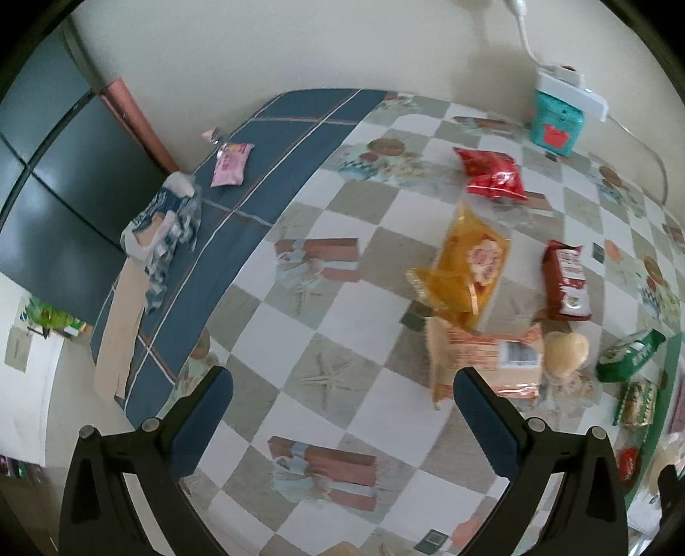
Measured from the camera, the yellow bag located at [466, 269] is 17.6 centimeters away.
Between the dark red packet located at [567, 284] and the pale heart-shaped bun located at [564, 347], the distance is 6.1 centimeters.
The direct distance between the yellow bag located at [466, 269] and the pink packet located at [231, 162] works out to 34.5 centimeters.
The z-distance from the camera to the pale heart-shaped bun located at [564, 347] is 14.6 centimeters.
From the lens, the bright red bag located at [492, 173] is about 21.5 centimeters away.
